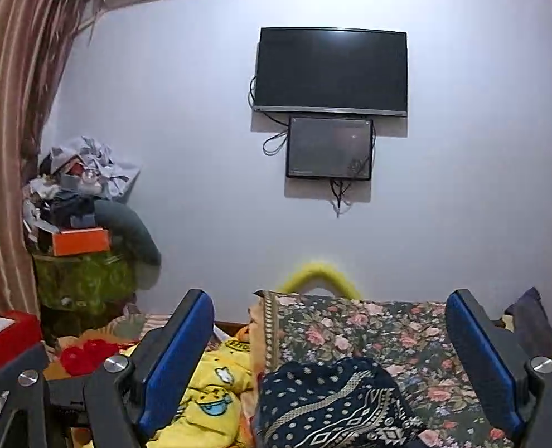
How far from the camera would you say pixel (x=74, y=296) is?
1.38 m
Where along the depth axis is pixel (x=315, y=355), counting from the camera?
0.76 m
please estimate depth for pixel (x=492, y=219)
1.50 m
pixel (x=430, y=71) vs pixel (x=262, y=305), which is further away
pixel (x=430, y=71)
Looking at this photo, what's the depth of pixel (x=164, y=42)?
1.65 m
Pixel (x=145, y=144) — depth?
1.74 m
